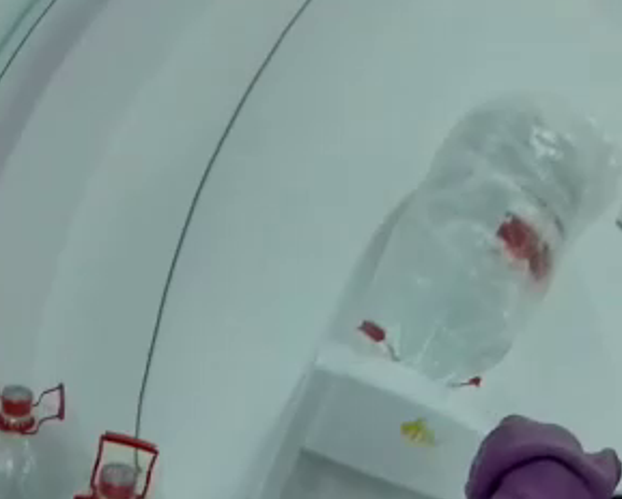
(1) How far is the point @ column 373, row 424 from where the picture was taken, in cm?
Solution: 31.9 centimeters.
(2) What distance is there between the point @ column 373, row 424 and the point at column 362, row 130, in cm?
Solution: 54.7 centimeters.
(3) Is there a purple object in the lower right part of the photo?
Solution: Yes, there is a purple object in the lower right part of the photo.
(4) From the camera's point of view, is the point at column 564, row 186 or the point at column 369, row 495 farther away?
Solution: The point at column 564, row 186.
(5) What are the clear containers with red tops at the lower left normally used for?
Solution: Holding liquids.
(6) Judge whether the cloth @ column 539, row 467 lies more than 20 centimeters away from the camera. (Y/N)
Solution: N.
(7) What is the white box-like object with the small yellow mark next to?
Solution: It is next to a large clear plastic object with red markings.
